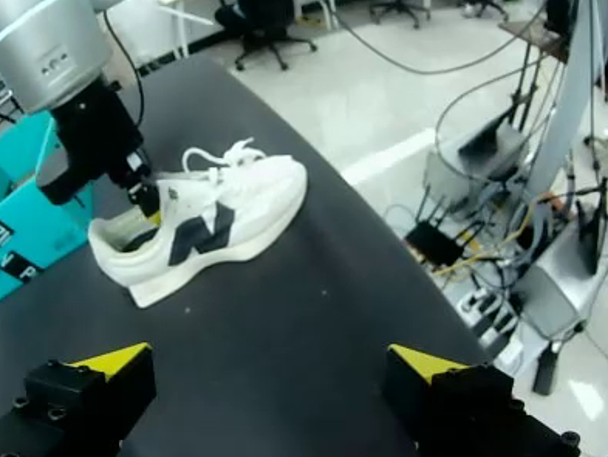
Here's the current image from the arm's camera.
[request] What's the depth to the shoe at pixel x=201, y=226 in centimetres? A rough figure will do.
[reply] 36 centimeters
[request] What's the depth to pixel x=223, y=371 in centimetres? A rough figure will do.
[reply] 32 centimeters
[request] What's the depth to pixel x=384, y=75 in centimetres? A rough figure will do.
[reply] 209 centimeters
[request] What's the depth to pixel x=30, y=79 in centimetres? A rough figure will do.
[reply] 16 centimeters
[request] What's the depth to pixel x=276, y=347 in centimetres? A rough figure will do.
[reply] 33 centimeters
